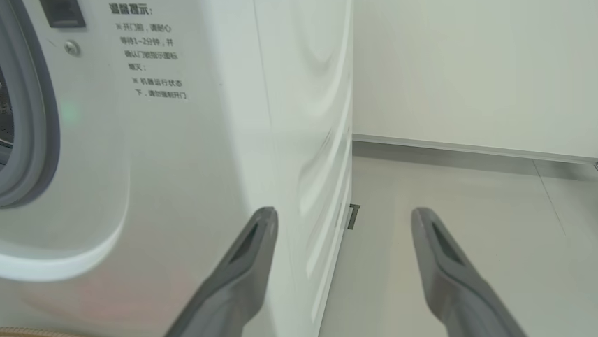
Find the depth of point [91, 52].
Roughly 21.7 centimeters
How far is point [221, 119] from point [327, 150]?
Roughly 28.3 centimeters
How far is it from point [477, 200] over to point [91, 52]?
Roughly 78.8 centimeters
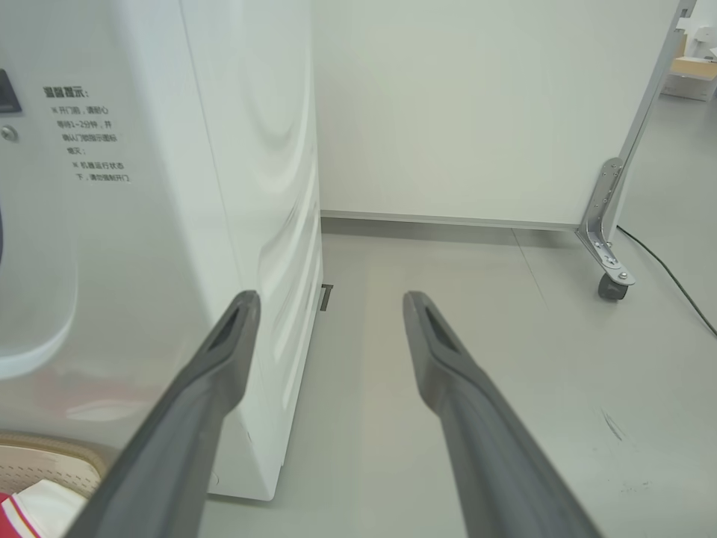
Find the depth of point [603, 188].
Roughly 84.8 centimeters
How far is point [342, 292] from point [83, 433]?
Roughly 54.2 centimeters
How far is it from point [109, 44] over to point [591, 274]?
Roughly 95.3 centimeters
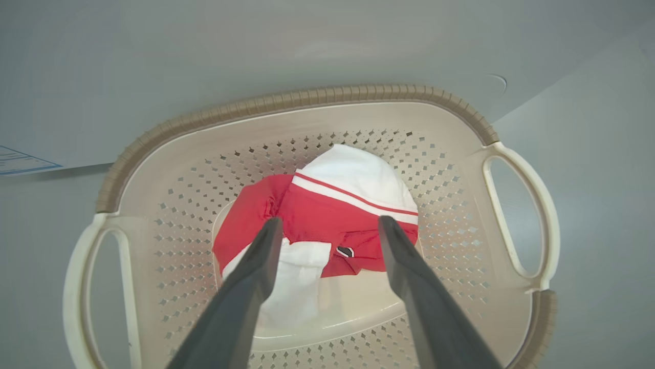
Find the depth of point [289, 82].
Roughly 19.0 centimeters
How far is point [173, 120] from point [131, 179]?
Roughly 4.9 centimeters
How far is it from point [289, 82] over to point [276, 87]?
Roughly 1.1 centimeters
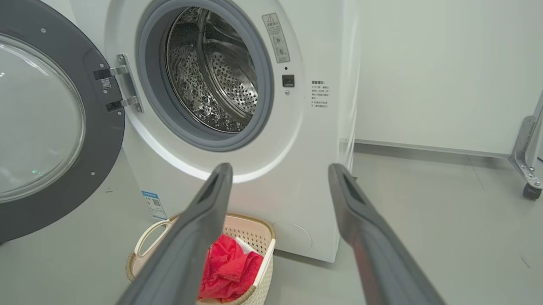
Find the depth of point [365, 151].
Roughly 121.7 centimeters
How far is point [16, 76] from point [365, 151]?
Roughly 121.9 centimeters
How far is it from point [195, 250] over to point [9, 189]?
Roughly 56.0 centimeters
